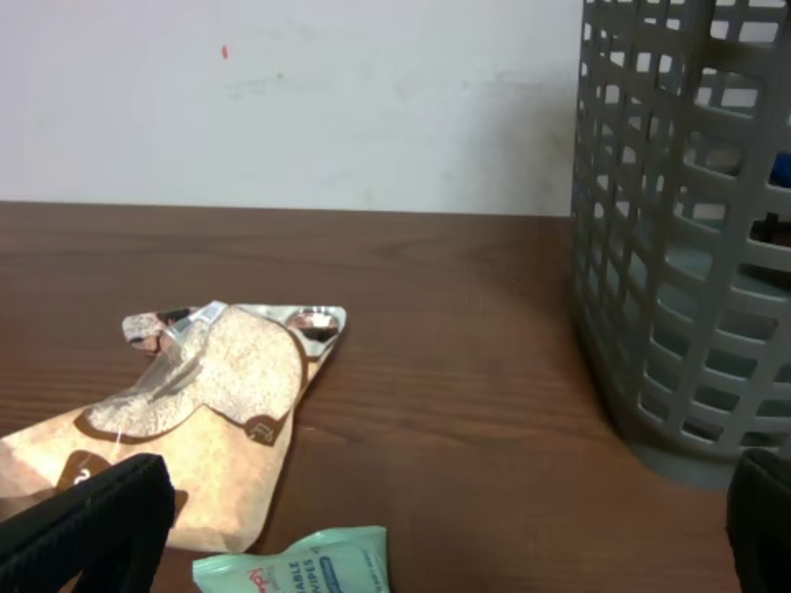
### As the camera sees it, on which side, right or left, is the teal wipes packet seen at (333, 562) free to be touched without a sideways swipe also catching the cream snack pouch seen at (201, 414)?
right

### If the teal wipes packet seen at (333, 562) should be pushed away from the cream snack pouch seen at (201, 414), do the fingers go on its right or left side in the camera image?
left

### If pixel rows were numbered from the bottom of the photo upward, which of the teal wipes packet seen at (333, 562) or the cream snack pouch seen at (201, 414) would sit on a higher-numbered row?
the cream snack pouch

